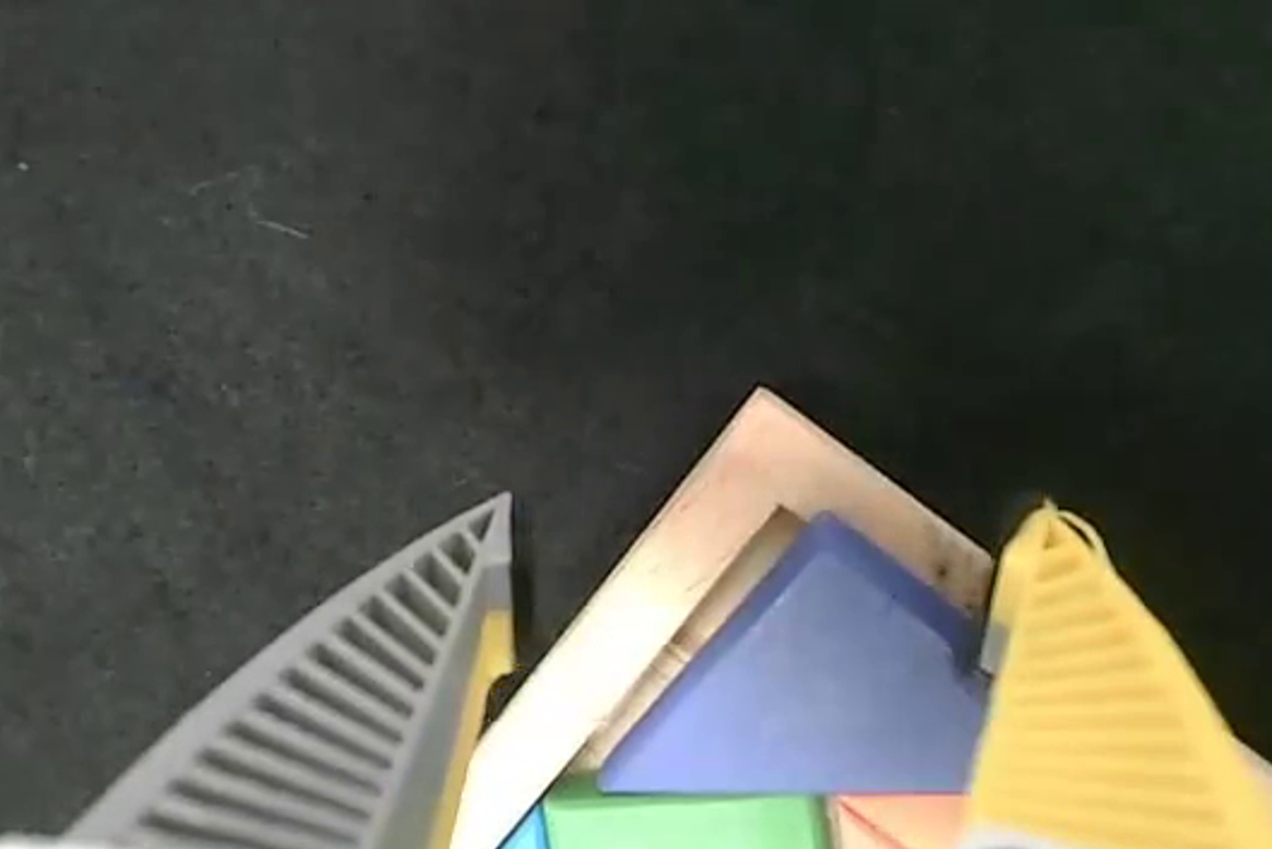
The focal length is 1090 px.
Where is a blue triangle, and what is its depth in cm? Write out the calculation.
Pixel: (833, 686)
Edge pixels: (792, 547), (792, 792)
Size in the image = 792 − 547 = 245 px
True size ≈ 2.9 cm
Distance = focal length × true size ÷ size in the image = 1090 × 2.9 ÷ 245 = 12.9 cm
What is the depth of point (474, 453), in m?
0.133
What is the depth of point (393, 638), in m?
0.103
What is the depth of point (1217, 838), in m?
0.079
